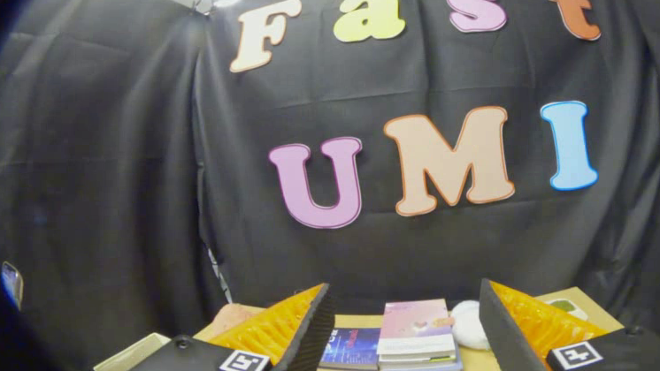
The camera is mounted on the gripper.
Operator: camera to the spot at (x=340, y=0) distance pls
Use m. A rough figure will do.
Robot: 0.80 m
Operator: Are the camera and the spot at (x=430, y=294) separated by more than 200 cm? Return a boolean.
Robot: false
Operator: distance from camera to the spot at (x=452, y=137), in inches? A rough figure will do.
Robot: 29 in
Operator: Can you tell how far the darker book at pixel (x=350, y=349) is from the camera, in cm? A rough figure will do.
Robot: 57 cm
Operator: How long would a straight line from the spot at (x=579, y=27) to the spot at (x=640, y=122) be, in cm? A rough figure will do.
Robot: 42 cm
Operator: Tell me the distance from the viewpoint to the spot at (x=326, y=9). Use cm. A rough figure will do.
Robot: 82 cm
